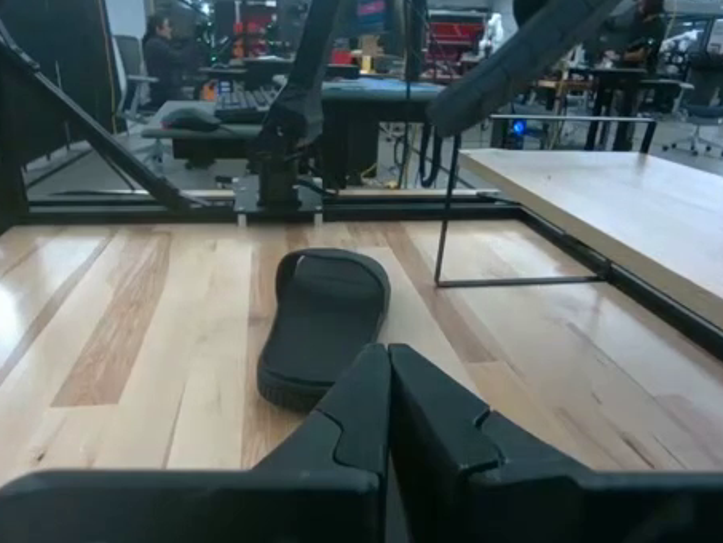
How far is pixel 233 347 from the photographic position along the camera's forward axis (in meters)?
0.442

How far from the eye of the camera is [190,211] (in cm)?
74.3

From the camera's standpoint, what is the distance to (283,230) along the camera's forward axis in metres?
0.725

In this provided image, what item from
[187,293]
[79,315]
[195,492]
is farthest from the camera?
[187,293]

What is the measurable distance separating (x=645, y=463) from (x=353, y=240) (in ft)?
1.453

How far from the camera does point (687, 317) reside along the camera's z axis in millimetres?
522

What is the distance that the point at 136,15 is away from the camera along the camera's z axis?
3.313 metres

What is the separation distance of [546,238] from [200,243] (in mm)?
478

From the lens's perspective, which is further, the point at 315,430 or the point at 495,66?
the point at 495,66

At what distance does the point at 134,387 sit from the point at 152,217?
0.408 m

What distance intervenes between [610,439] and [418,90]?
1036 millimetres

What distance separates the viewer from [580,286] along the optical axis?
1.976ft

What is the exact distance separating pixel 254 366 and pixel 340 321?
0.080 meters

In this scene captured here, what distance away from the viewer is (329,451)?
0.062 meters

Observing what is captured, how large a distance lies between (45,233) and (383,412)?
2.424 feet

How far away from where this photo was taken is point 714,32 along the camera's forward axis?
4102 mm

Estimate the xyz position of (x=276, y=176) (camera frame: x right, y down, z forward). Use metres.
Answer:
(-0.120, -0.134, 0.734)

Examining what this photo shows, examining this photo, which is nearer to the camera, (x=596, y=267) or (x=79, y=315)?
(x=79, y=315)

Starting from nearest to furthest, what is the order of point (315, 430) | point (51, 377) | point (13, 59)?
point (315, 430) < point (51, 377) < point (13, 59)

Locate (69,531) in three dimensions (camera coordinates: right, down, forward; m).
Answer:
(-0.021, 0.018, 0.036)

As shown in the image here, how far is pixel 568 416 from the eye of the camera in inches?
15.09

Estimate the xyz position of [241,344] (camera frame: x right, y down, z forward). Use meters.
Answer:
(-0.104, 0.063, 0.448)

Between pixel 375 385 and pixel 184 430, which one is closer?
pixel 375 385
